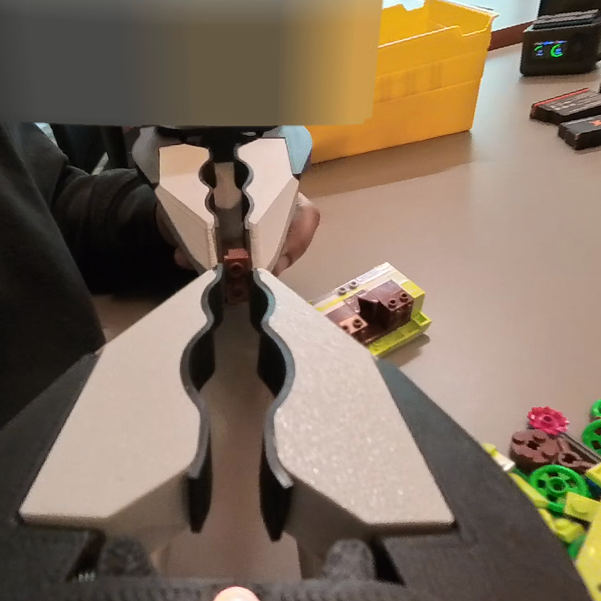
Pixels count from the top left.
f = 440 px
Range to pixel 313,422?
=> 8.0 centimetres
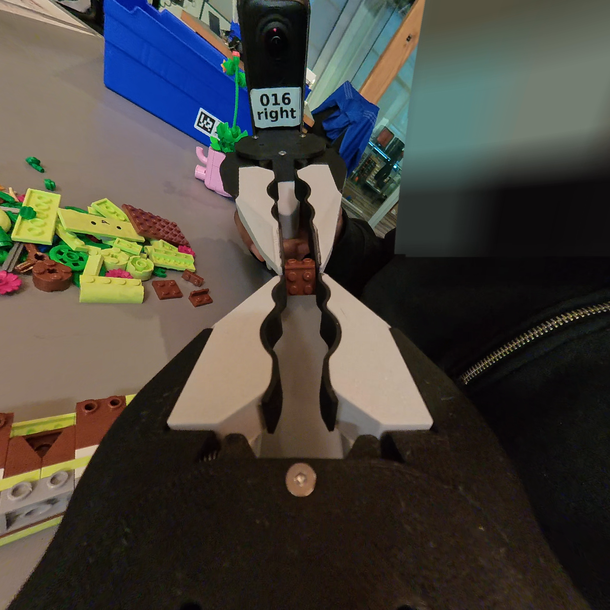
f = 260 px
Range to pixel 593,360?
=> 13.2 centimetres
